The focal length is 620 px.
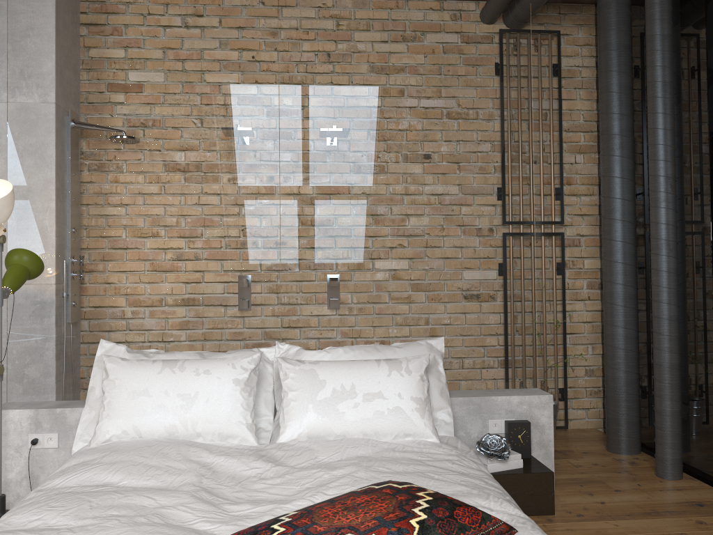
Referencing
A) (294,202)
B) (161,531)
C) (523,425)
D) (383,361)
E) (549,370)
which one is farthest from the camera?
(549,370)

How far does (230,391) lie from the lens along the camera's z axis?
8.87ft

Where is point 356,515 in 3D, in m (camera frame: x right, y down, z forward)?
(0.00, 0.60, 1.50)

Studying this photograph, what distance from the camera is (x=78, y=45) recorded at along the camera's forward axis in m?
3.26

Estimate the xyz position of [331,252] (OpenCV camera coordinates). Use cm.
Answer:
(-13, -8, 334)

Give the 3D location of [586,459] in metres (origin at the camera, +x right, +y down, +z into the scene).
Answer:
(1.40, 1.17, 3.75)

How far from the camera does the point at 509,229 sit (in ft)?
11.2

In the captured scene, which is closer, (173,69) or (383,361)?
(383,361)

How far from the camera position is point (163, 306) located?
128 inches

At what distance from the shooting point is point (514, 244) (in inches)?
135

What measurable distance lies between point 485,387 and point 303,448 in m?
1.25

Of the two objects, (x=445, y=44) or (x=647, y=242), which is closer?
(x=445, y=44)

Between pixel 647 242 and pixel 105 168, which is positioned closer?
pixel 105 168

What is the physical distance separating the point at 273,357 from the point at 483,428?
3.74 ft

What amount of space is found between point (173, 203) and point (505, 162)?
6.00 feet

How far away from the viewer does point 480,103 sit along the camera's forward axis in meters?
3.43

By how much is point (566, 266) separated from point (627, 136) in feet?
3.48

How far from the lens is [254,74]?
3332 millimetres

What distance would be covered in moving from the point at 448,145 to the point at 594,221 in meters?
1.74

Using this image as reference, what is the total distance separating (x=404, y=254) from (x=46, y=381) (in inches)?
78.3

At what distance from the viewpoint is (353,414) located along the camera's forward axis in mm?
2693

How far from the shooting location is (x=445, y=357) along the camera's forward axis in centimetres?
338

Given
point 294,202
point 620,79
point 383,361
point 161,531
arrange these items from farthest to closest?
1. point 620,79
2. point 294,202
3. point 383,361
4. point 161,531
